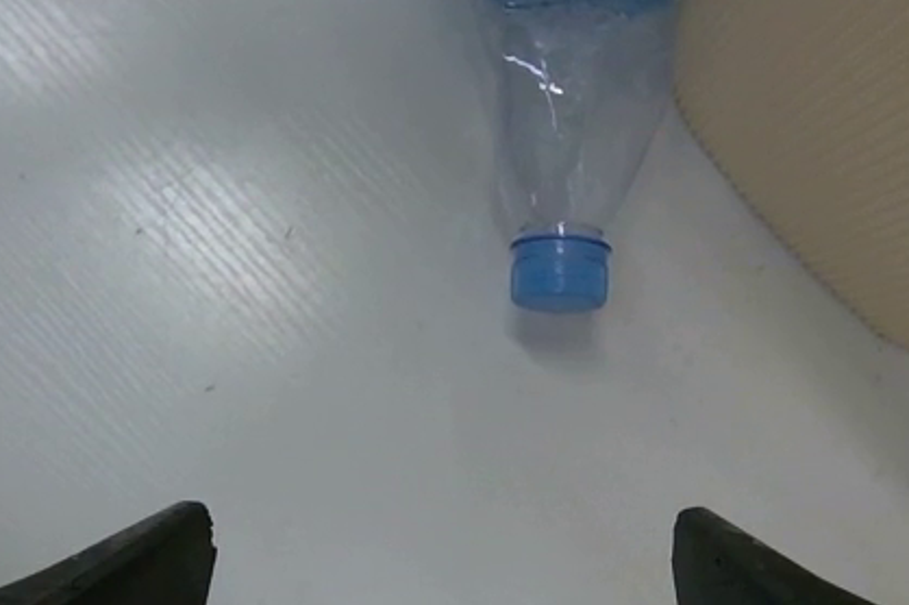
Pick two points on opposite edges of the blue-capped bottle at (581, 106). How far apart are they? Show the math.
Actual size ≈ 6.2 cm
Edge pixels: (490, 106), (668, 106)
Apparent size = 668 − 490 = 178 px
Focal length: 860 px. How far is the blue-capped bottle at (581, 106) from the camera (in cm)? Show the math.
Depth = focal length × actual size ÷ apparent size = 860 × 6.2 ÷ 178 = 30.0 cm
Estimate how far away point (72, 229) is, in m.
0.292
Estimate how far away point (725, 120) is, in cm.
31.4
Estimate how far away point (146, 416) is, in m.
0.294
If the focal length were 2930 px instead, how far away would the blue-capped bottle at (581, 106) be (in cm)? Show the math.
Depth = focal length × actual size ÷ apparent size = 2930 × 6.2 ÷ 178 = 102.1 cm
